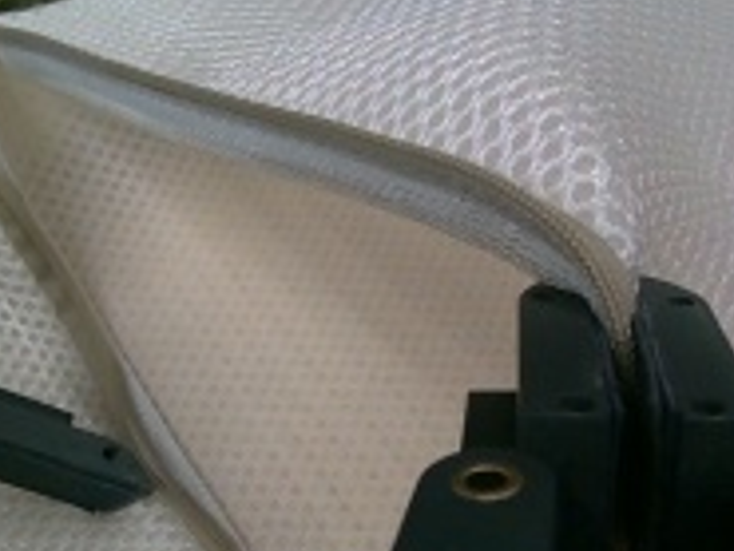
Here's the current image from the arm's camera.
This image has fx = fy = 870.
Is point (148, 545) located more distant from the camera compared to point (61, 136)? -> no
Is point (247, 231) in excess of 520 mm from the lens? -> no
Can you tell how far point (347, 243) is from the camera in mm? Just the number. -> 231
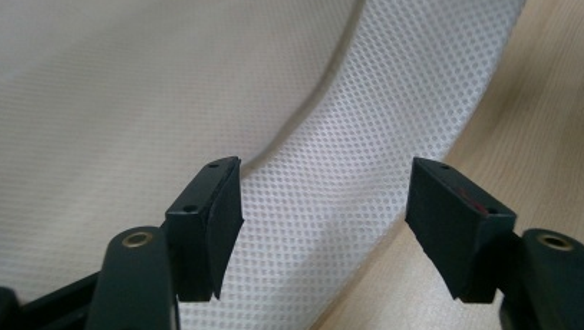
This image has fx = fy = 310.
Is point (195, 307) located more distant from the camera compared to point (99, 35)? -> no
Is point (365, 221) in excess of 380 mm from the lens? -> no
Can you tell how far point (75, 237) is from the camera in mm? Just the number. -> 157
